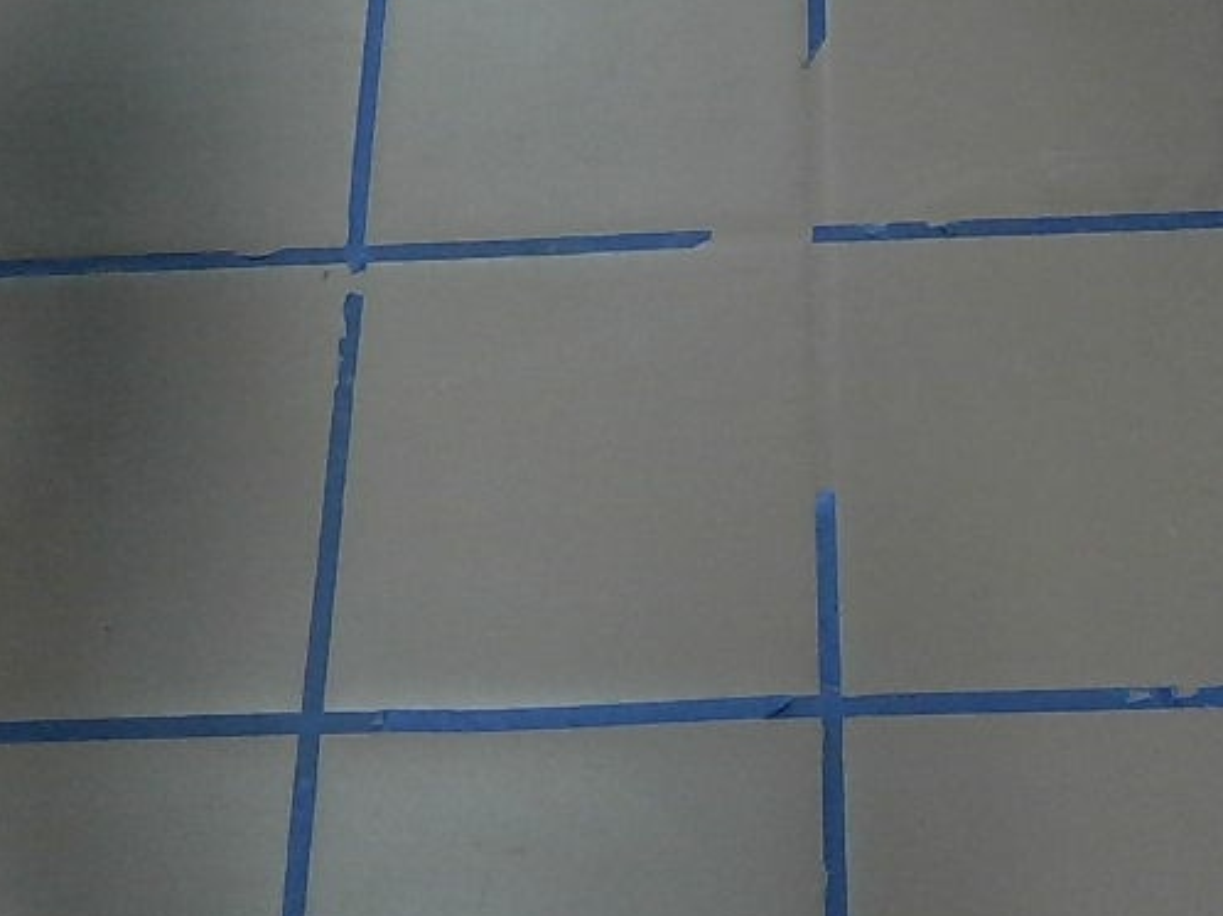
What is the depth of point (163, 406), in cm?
86.8
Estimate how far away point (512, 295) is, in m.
0.879
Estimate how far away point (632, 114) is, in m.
0.919
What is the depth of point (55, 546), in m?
0.835
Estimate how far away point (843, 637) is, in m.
0.796
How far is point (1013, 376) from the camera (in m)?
0.846
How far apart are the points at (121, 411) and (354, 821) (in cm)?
24.4
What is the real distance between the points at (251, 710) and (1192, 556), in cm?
44.5
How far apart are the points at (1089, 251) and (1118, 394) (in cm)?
7.7
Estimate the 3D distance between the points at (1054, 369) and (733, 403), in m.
0.160
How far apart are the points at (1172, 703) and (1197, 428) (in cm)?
13.3
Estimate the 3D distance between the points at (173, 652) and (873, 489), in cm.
34.0
